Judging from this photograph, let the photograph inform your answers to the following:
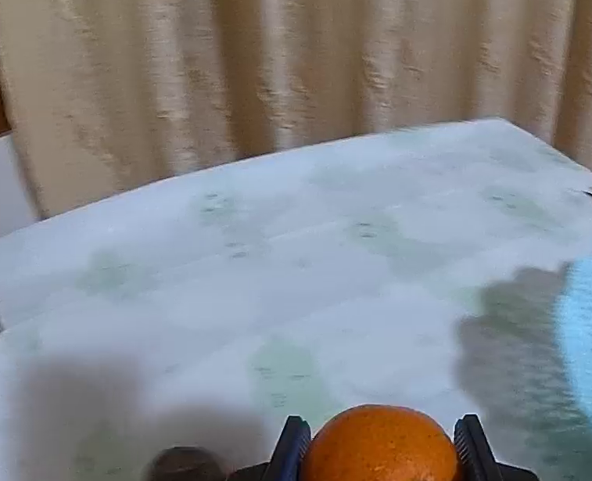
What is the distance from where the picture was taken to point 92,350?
1.019 ft

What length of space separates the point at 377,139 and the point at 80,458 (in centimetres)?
41.4

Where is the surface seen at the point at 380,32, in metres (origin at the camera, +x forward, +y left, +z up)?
(0.620, -0.106, 0.293)

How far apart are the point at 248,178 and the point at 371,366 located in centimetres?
24.2

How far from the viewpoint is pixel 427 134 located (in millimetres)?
526

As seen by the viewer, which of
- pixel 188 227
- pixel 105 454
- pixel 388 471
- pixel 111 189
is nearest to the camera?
pixel 388 471

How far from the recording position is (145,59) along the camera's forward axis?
0.542 metres

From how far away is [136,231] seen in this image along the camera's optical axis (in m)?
0.420

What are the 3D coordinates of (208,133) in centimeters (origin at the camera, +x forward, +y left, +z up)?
(72.9, 13.9, 16.7)

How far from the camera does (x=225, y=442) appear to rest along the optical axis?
0.798 ft

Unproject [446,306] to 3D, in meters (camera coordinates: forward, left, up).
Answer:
(0.310, -0.101, -0.044)

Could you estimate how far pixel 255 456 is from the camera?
23.4 centimetres

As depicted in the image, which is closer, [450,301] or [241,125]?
[450,301]

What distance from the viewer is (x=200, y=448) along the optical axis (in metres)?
0.242

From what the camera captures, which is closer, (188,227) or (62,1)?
(188,227)

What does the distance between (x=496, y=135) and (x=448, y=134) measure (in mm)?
61

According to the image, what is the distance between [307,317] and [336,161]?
0.697 ft

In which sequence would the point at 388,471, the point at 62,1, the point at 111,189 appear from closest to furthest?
the point at 388,471
the point at 62,1
the point at 111,189

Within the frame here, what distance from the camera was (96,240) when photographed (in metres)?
0.413

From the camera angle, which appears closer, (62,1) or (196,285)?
(196,285)

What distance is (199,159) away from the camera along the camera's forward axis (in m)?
0.634

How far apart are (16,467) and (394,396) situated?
0.786ft

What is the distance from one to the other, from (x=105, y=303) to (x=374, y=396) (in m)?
0.217
